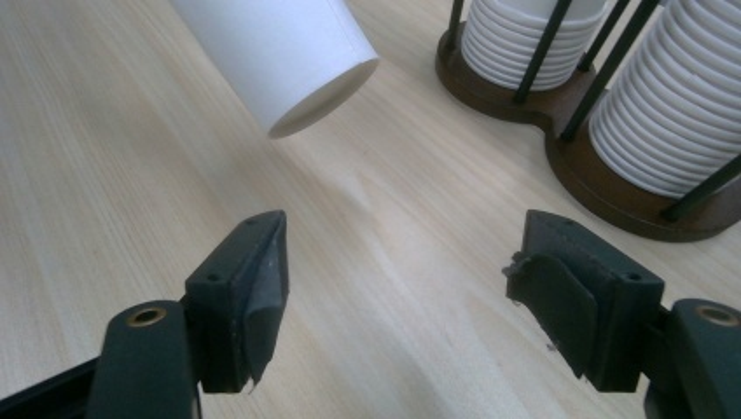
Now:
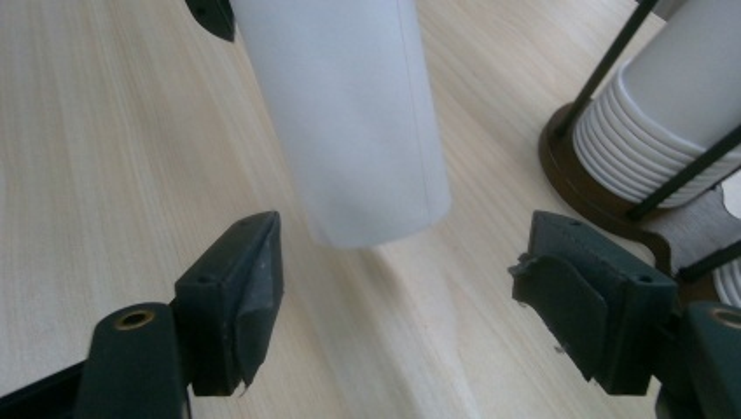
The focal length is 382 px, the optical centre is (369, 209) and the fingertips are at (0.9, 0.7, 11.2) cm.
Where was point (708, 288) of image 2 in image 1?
[586, 144]
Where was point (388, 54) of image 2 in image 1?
out of view
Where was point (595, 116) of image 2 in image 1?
[469, 20]
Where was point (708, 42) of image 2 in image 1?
out of view
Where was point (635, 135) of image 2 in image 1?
[498, 24]
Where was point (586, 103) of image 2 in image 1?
[460, 21]
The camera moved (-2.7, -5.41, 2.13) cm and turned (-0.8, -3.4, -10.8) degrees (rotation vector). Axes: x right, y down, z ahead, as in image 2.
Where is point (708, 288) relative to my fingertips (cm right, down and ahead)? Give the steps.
Same point in image 1: (586, 144)
Lens distortion: small
With the camera's turn undone = (586, 144) rotated by (0.8, 3.4, 10.8) degrees = (627, 182)
Disparity in y = 182 - 288 = -106 px
Pixels from centre = 182 - 209 = -27 px
Depth = (focal length × move down - pixels from centre × move ahead) / disparity = (382 × (-5.41) - (-27) × 2.13) / (-106) = (-2066.62 - (-57.51)) / (-106) = -2009.11 / (-106) = 19.0 cm
Right of the camera ≈ 17.1 cm
Down from the camera ≈ 4.0 cm
From the fingertips = (right, down, depth) - fingertips = (17.1, 4.0, 19.0) - (0.9, 0.7, 11.2) = (16.2, 3.3, 7.8) cm
Is that point where the fingertips would close? no
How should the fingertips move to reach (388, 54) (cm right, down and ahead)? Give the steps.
Same point in image 1: out of view, so can't triangulate
Depth by eye ≈ 10.3 cm
Right of the camera = (x - centre x) × depth / focal length = (388 - 369) × 10.3 / 382 = 0.5 cm
Down from the camera = (y - centre y) × depth / focal length = (54 - 209) × 10.3 / 382 = -4.2 cm
From the fingertips = (right, down, depth) - fingertips = (0.5, -4.2, 10.3) - (0.9, 0.7, 11.2) = (-0.4, -4.9, -0.9) cm
Is that point where the fingertips would close? no
